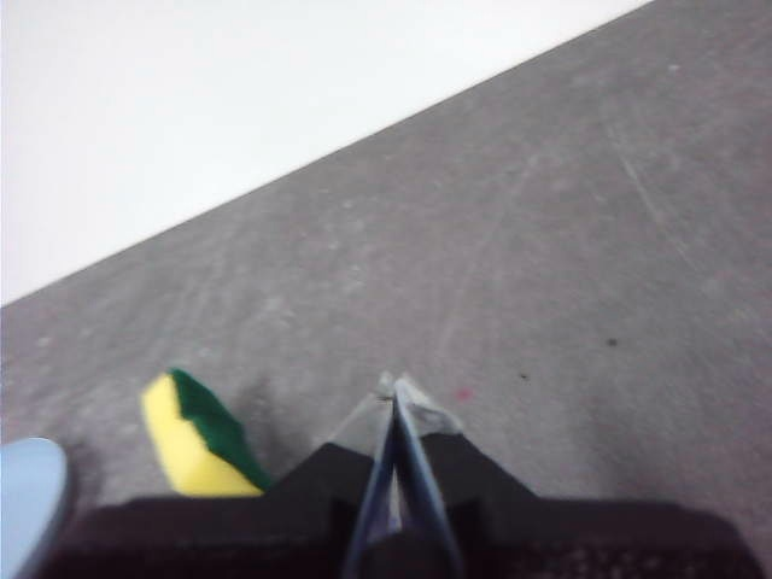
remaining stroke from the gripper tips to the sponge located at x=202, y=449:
11 cm
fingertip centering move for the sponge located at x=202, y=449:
Left by 10 cm, down by 10 cm
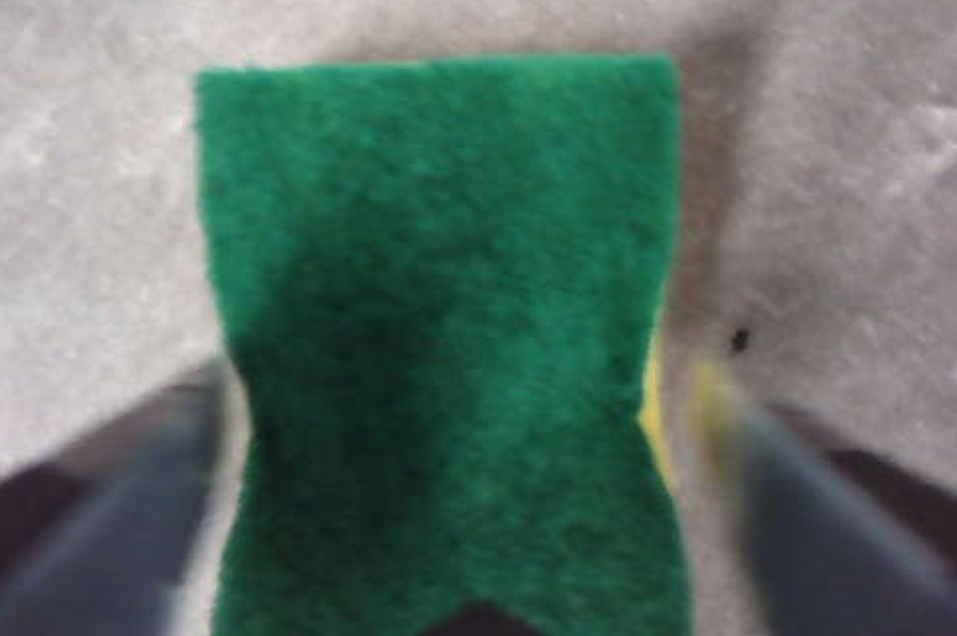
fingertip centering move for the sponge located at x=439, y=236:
Left by 0 cm, up by 3 cm
